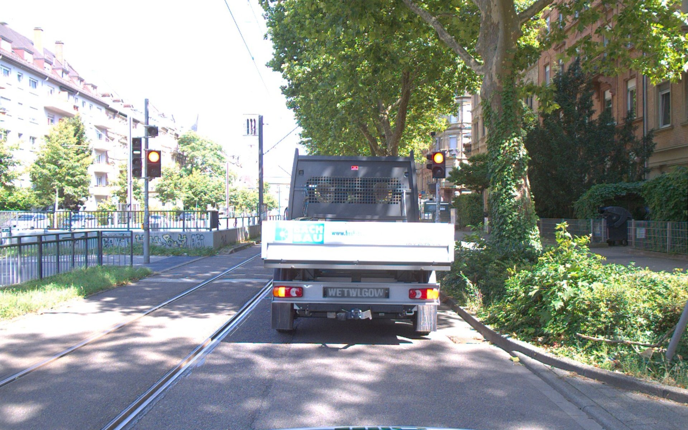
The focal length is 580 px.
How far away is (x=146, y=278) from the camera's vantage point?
43.0ft

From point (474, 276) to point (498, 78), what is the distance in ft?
12.2

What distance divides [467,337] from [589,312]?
1602 mm

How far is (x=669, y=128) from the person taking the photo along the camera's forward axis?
2671 cm

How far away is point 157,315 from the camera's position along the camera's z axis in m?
8.47

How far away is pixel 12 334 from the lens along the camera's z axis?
7.21 metres

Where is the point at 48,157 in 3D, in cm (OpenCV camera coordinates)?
(-2351, -398, 4517)

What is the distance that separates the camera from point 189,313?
341 inches

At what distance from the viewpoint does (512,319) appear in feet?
24.2

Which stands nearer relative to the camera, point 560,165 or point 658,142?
point 560,165

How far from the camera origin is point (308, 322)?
26.3 feet

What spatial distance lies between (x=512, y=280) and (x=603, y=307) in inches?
59.3

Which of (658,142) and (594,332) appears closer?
(594,332)

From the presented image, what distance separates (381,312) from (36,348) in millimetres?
4030

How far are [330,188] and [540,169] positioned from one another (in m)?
19.8

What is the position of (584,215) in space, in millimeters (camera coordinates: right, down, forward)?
(9313, 162, 22901)

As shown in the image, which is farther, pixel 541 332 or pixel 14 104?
pixel 14 104

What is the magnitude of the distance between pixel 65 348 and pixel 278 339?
2.38 metres

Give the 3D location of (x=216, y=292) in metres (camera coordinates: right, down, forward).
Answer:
(-2.50, 1.46, 10.87)

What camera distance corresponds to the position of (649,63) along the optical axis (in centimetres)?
1177

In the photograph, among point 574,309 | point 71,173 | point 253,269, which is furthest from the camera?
point 71,173

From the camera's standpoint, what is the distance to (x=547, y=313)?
644cm

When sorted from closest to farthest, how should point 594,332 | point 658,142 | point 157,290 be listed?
1. point 594,332
2. point 157,290
3. point 658,142
